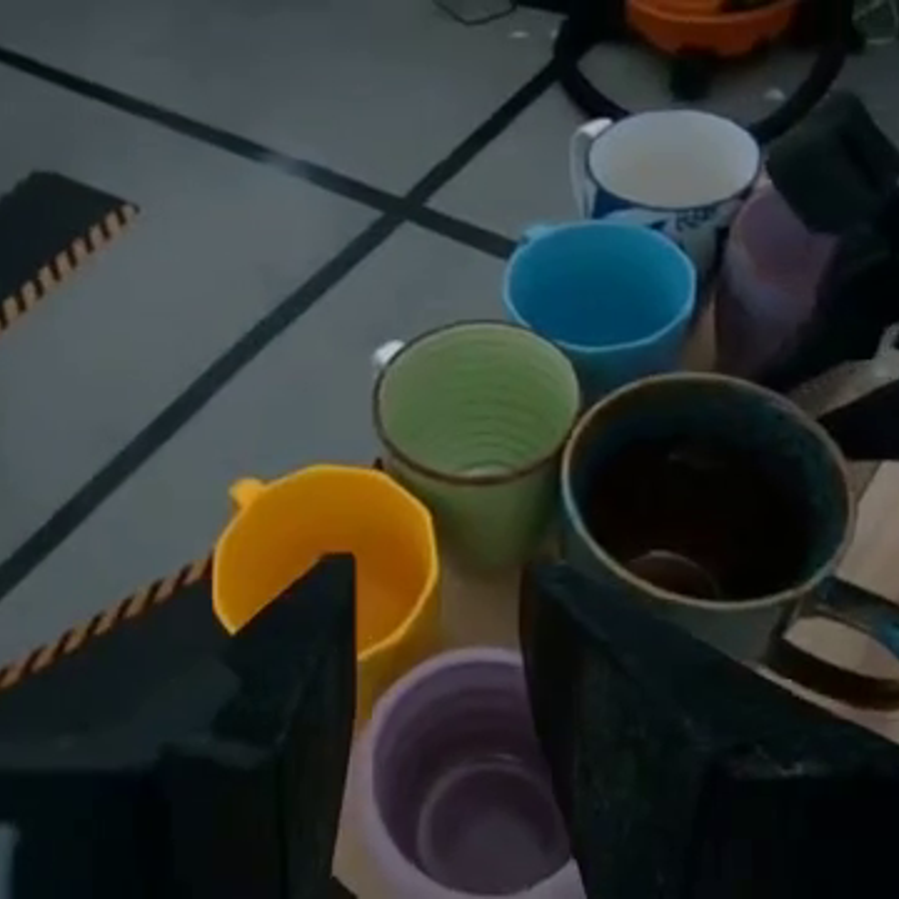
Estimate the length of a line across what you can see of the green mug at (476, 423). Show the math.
True span: about 10.8 cm
Edge pixels: (476, 323), (476, 568)
Span in pixels = 568 - 323 = 245 px
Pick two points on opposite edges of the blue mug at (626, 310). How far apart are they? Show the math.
True span: about 8.4 cm
Edge pixels: (508, 310), (692, 310)
Span in pixels = 692 - 508 = 184 px
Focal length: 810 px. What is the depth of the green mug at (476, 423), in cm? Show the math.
Distance from the camera = focal length * true span / span in pixels = 810 * 10.8 / 245 = 35.7 cm
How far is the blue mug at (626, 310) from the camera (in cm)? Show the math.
Distance from the camera = focal length * true span / span in pixels = 810 * 8.4 / 184 = 37.0 cm
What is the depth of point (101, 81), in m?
2.823
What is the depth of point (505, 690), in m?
0.269
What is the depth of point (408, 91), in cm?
249.0
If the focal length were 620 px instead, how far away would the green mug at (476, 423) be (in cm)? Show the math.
Distance from the camera = focal length * true span / span in pixels = 620 * 10.8 / 245 = 27.3 cm
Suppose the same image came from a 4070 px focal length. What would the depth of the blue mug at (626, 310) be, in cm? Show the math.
Distance from the camera = focal length * true span / span in pixels = 4070 * 8.4 / 184 = 185.8 cm
